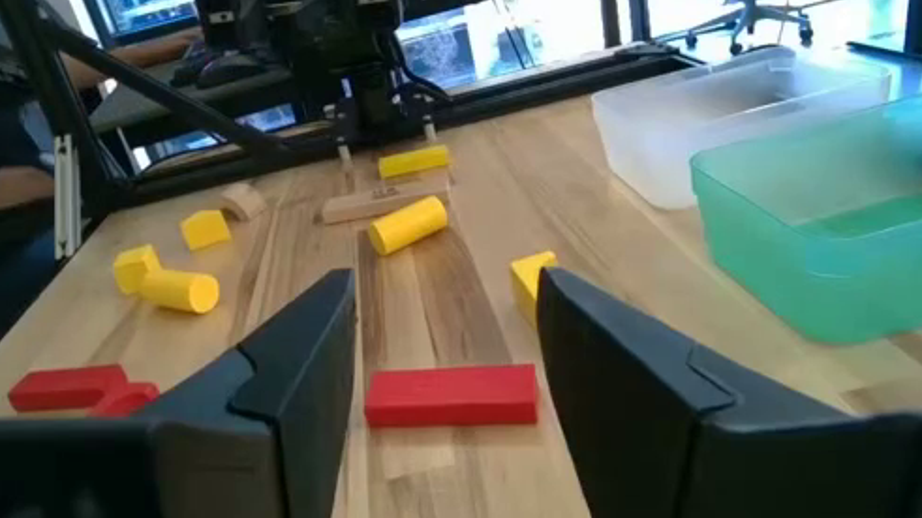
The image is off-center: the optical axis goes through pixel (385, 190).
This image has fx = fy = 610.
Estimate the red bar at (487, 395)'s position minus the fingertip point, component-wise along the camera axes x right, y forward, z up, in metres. (0.035, 0.202, -0.086)
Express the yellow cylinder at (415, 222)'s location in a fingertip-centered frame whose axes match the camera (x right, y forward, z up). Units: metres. (0.004, 0.387, -0.007)
